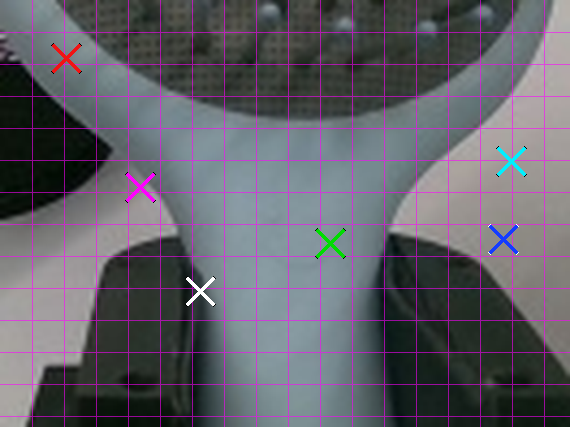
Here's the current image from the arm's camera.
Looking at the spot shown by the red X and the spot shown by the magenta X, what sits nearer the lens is the spot shown by the red X.
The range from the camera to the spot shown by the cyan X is 0.285 m.
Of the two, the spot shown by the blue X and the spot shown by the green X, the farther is the spot shown by the blue X.
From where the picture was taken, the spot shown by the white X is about 0.095 m away.
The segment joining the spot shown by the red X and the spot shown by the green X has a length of 0.033 m.
